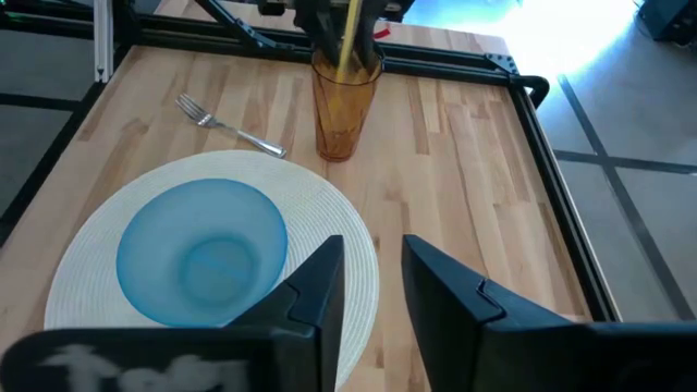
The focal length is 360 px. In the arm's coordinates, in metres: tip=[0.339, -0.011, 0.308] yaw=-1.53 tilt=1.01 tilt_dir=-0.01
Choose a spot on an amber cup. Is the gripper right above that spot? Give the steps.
Amber cup: at (342, 96)
Spot straight below the gripper: below the image
Error right in the image ≈ -0.004 m
Error up in the image ≈ 0.298 m
Image right, in the arm's axes = (cos(yaw), sin(yaw)) = (cos(-1.53), sin(-1.53)) = (0.041, -0.999)
Image up, in the arm's axes = (-sin(yaw), cos(yaw)) = (0.999, 0.041)
Move = error right · image right + error up · image up = -0.004 · (0.041, -0.999) + 0.298 · (0.999, 0.041) = (0.298, 0.016) m
Target = tip + move = (0.339, -0.011) + (0.298, 0.016) = (0.637, 0.005) m
Length of the move = √(0.298² + 0.016²) = 0.298 m
Lined up (within 0.02 m)? 0.298 ≥ 0.02, so no
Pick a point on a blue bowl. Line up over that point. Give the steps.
Blue bowl: at (204, 243)
Spot straight below the gripper: below the image
Error right in the image ≈ -0.167 m
Error up in the image ≈ 0.166 m
Image right, in the arm's axes = (cos(yaw), sin(yaw)) = (cos(-1.53), sin(-1.53)) = (0.041, -0.999)
Image up, in the arm's axes = (-sin(yaw), cos(yaw)) = (0.999, 0.041)
Move = error right · image right + error up · image up = -0.167 · (0.041, -0.999) + 0.166 · (0.999, 0.041) = (0.159, 0.174) m
Target = tip + move = (0.339, -0.011) + (0.159, 0.174) = (0.498, 0.163) m
Length of the move = √(0.159² + 0.174²) = 0.236 m
Lined up before moving (within 0.02 m)? 0.236 ≥ 0.02, so no
